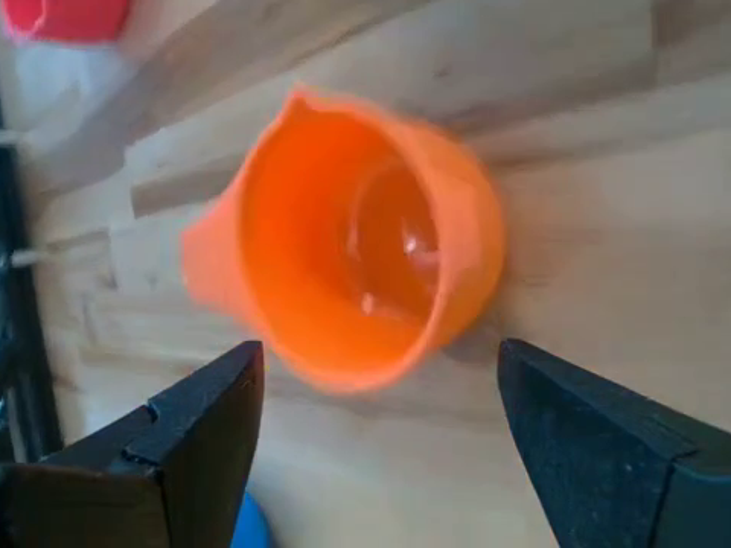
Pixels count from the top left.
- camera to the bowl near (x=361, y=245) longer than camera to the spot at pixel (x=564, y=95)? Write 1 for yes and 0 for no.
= 1
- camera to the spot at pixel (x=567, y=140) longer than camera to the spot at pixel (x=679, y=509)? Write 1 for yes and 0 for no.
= 1
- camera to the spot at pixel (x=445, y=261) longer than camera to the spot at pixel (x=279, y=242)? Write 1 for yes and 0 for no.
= 0
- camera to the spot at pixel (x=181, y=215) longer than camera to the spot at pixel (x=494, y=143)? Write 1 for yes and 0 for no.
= 1
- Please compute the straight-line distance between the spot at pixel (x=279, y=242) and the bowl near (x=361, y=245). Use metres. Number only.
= 0.033
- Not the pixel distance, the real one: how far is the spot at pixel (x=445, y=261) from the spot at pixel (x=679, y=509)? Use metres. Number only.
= 0.065
